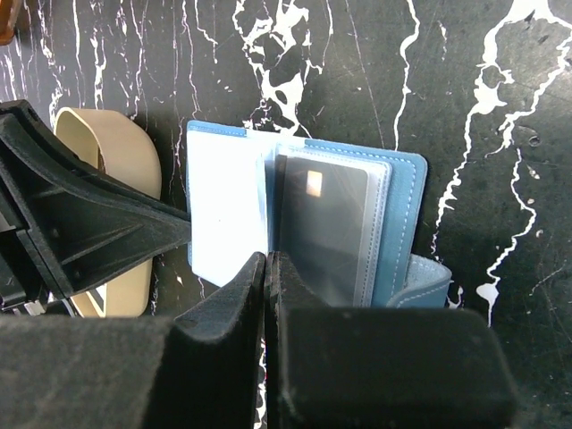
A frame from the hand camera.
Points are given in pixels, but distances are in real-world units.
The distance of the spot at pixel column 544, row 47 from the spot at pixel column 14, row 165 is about 21.9cm.
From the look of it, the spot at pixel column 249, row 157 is 18.2cm from the camera.
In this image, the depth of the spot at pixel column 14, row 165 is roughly 16.7cm.
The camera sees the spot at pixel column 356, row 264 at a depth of 15.4cm.
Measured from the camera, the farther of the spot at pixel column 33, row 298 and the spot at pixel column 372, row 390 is the spot at pixel column 33, row 298.
